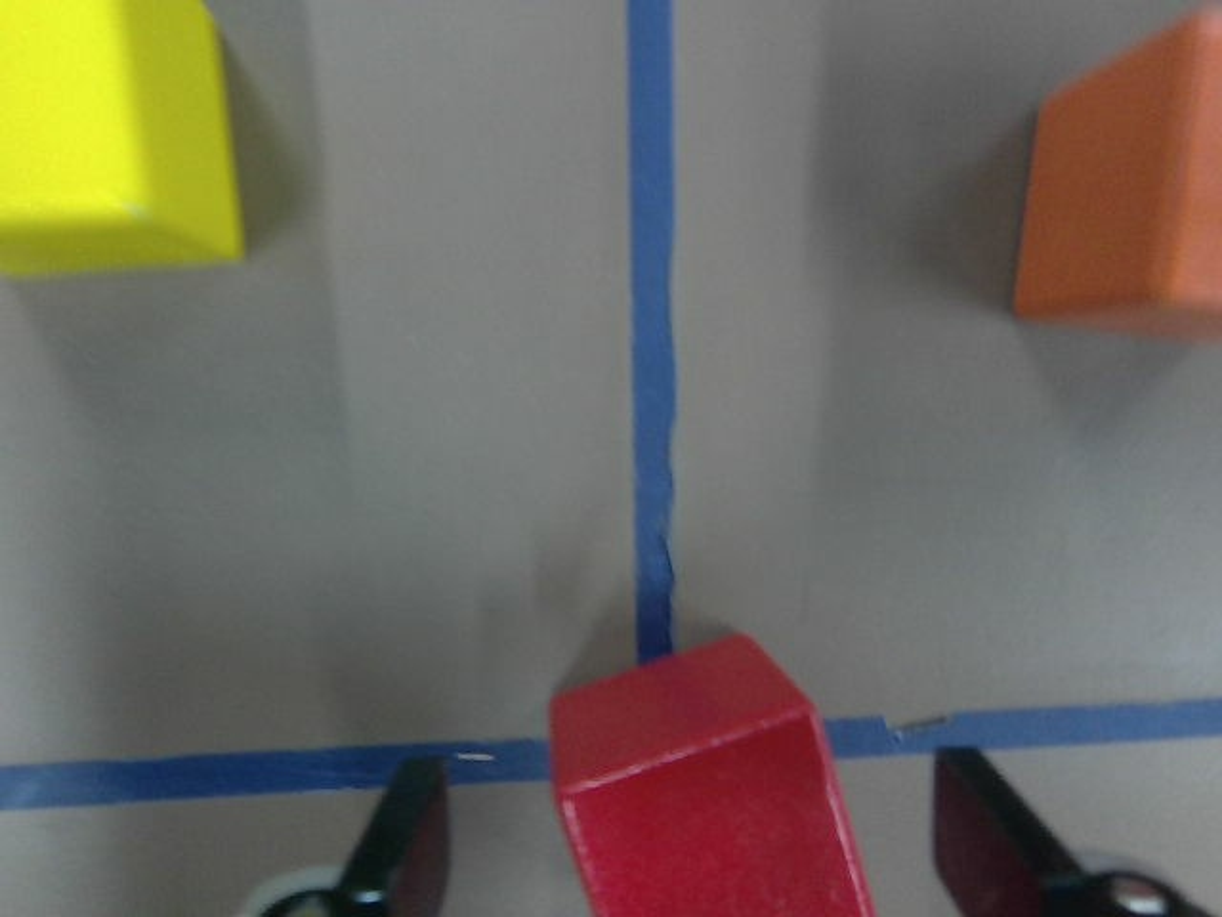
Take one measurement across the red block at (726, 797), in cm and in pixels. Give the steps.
True size ~ 4.8 cm
Edge pixels: (570, 841), (833, 768)
Size in the image = sqrt((833 - 570)**2 + (841 - 768)**2) = 273 px
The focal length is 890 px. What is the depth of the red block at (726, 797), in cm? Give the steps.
Depth = focal length * true size / size in the image = 890 * 4.8 / 273 = 15.6 cm
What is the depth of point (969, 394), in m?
0.203
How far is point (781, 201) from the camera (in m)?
0.194
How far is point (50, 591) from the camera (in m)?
0.187
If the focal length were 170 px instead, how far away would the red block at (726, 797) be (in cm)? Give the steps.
Depth = focal length * true size / size in the image = 170 * 4.8 / 273 = 3.0 cm
